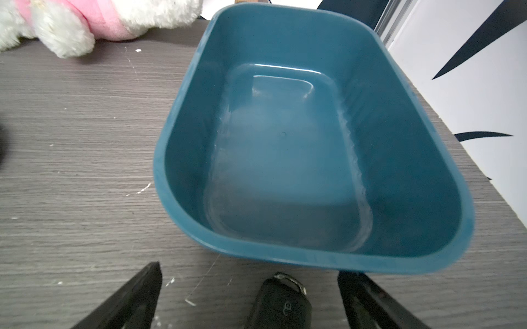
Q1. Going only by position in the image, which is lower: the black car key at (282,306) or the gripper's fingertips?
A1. the black car key at (282,306)

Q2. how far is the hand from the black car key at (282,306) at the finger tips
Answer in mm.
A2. 37 mm

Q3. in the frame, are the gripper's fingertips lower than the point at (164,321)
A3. no

